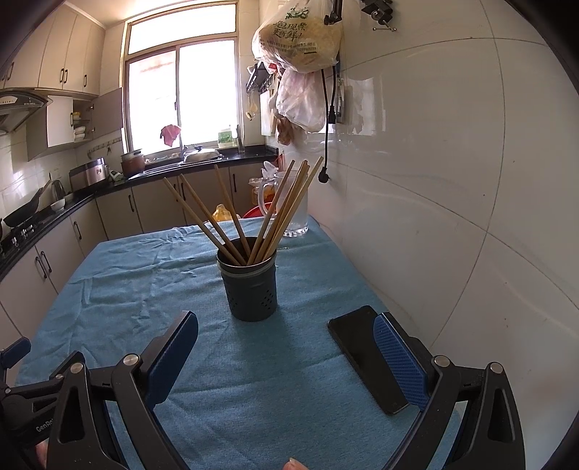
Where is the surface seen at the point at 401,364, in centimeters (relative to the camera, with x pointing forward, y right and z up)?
(7.4, 4.8, -4.7)

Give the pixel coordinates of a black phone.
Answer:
[366, 355]

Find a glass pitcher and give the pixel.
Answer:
(298, 215)

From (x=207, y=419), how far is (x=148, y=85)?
7.971 feet

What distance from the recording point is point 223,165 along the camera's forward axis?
1.384m

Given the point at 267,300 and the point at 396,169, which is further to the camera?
the point at 396,169

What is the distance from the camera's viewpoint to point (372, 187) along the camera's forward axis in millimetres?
498

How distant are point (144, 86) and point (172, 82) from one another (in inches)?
11.45

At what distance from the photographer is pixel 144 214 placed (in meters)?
1.382

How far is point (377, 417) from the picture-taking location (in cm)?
17.3

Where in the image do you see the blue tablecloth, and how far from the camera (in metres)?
(152, 282), 0.388 metres

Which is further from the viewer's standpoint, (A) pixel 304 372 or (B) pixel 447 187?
(B) pixel 447 187

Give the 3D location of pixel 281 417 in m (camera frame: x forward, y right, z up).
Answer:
(0.186, -0.004, -0.177)

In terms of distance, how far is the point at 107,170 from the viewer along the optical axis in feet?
4.514

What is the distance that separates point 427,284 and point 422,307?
5.2 cm

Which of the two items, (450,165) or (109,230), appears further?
(109,230)

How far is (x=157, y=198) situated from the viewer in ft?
4.456

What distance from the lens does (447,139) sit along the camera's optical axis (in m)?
0.251

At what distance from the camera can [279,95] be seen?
614 mm

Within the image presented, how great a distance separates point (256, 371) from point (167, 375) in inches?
7.79

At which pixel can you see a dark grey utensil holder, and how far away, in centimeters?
(250, 286), 27.6 centimeters
